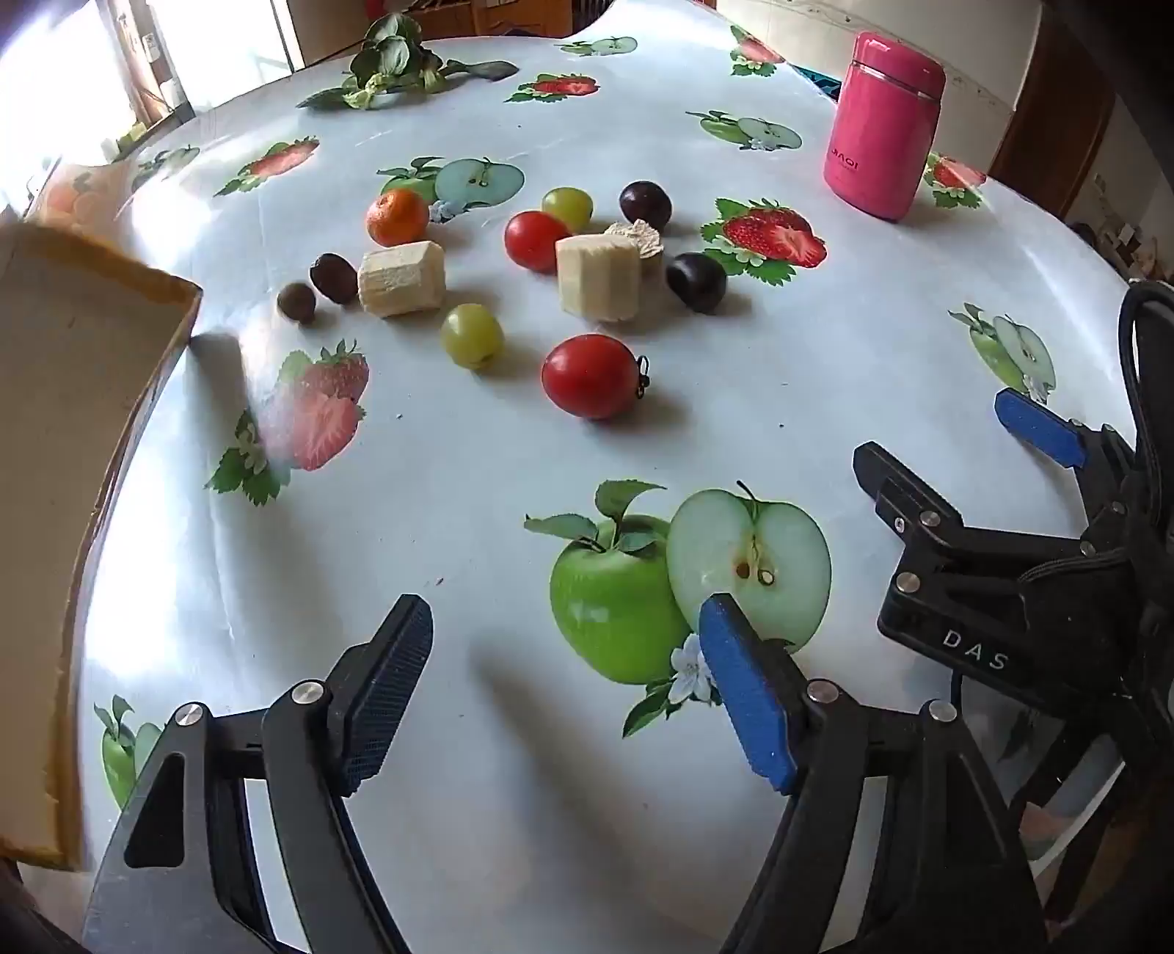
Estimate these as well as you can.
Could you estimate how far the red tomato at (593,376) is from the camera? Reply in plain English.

Its depth is about 14.2 centimeters.

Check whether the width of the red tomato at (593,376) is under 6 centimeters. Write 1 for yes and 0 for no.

1

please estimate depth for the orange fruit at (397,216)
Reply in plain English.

Depth: 19.2 centimeters.

